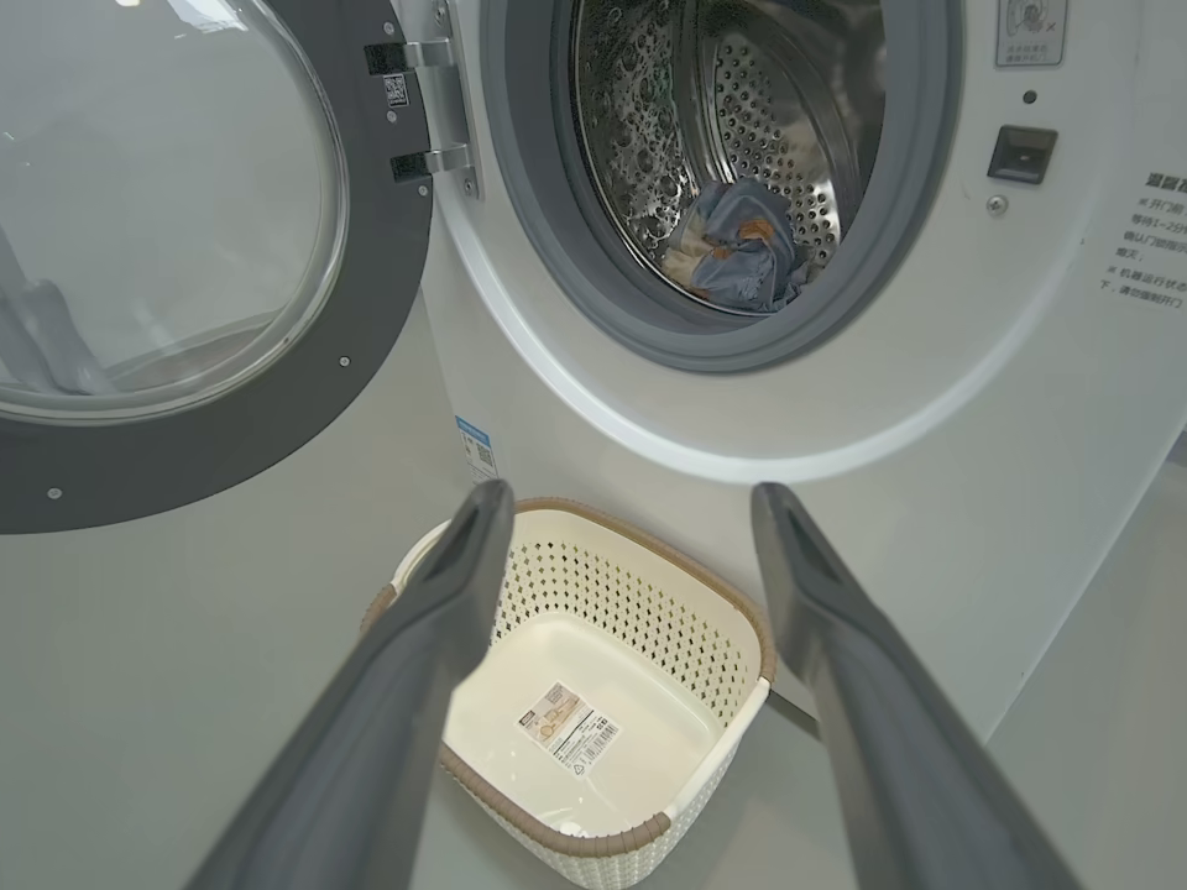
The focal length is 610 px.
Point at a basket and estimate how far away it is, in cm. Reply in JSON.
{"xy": [606, 702], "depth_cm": 53.0}
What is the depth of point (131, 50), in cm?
30.5
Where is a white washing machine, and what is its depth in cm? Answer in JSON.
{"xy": [156, 189], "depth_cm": 33.4}
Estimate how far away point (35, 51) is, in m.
0.282
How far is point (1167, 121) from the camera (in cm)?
19.2
